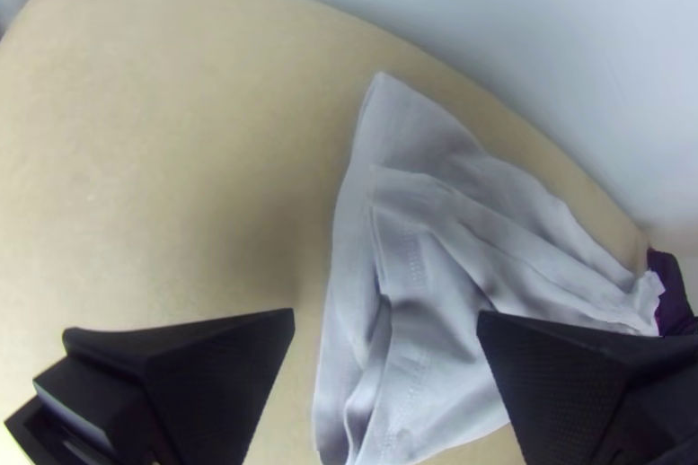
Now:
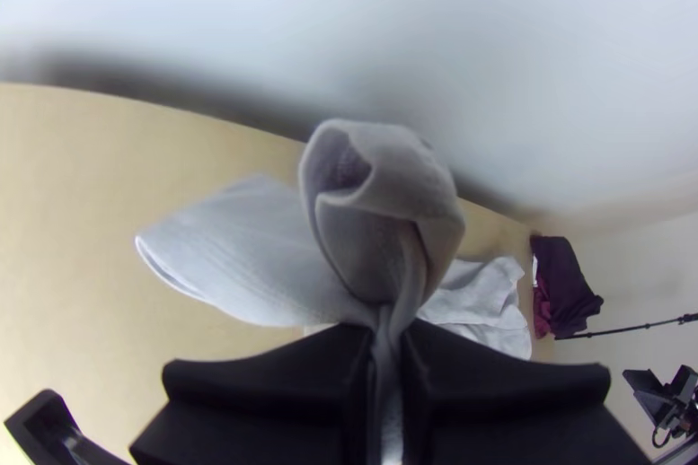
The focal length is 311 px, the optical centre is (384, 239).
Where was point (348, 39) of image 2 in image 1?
[561, 21]
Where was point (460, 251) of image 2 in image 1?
[620, 259]
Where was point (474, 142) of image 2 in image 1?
[626, 147]
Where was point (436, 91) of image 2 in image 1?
[616, 91]
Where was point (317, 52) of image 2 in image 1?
[526, 26]
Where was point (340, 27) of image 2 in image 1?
[558, 6]
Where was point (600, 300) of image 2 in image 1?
out of view
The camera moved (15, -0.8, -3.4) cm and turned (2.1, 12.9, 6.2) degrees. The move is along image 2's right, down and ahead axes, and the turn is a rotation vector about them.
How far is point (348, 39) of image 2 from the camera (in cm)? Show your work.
Match in image 1: (561, 21)
Lens distortion: too large to triangulate
Estimated depth ≈ 30.7 cm
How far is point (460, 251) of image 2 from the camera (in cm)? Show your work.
Match in image 1: (620, 259)
Lens distortion: too large to triangulate
Estimated depth ≈ 49.1 cm
